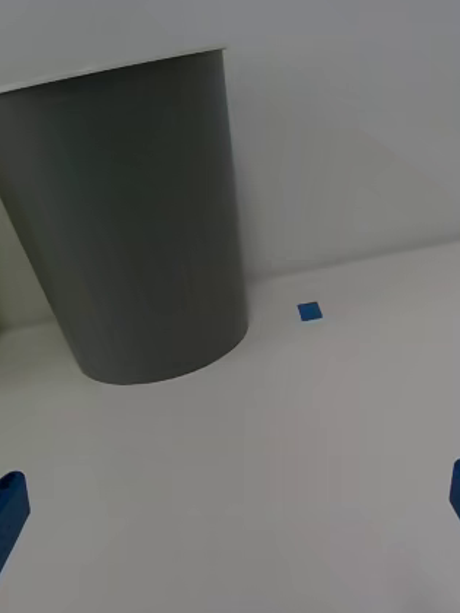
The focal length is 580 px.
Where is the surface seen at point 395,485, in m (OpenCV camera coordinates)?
(0.087, 0.095, 0.299)

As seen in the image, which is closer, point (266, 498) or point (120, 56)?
point (266, 498)

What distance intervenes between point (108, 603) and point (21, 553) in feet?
0.227

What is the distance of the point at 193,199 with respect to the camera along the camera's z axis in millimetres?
408

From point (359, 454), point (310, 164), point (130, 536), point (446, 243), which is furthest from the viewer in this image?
point (446, 243)

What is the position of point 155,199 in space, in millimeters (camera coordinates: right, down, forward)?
(-50, -73, 392)

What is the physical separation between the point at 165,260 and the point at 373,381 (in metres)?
0.169

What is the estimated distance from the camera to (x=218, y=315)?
458 mm

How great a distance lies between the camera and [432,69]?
54.4 centimetres

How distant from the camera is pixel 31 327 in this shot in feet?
2.012

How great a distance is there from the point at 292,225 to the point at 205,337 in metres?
0.204

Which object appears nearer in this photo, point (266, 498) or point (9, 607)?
point (9, 607)

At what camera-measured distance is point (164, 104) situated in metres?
0.370

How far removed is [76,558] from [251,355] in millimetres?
217

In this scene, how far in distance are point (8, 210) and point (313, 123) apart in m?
0.299

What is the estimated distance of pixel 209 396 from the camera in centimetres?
41.7

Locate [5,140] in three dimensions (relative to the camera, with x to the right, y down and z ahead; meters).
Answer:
(-0.145, -0.107, 0.373)

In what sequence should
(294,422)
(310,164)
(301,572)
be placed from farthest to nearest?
(310,164) > (294,422) > (301,572)

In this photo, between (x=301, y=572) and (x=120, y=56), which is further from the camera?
(x=120, y=56)

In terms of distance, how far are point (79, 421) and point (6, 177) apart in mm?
179

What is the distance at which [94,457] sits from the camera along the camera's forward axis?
14.73 inches

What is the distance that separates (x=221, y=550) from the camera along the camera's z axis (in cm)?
28.1

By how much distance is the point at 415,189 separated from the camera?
0.594 metres
